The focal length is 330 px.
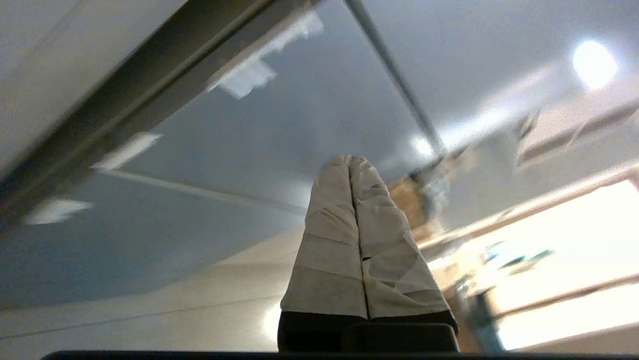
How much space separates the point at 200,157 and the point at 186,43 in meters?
0.185

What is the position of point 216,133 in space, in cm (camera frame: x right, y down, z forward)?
(-13.3, -6.9, 43.3)

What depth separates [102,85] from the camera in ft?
1.105

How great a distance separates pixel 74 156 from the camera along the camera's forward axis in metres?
0.411

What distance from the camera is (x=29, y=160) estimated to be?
15.73 inches

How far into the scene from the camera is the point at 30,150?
0.387 m

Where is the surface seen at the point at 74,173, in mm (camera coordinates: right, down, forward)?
(-326, -16, 435)

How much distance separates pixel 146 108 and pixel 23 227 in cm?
32.5

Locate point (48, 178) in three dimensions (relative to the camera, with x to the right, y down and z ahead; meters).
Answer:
(-0.359, -0.008, 0.433)

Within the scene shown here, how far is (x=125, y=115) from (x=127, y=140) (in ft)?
0.154

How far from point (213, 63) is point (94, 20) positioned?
106 millimetres

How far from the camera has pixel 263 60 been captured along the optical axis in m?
0.351

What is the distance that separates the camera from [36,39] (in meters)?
0.277

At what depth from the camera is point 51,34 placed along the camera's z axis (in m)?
0.277

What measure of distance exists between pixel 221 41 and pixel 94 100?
15.7cm

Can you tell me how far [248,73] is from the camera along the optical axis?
361mm

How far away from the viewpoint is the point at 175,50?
0.325 meters

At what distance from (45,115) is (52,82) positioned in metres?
0.052
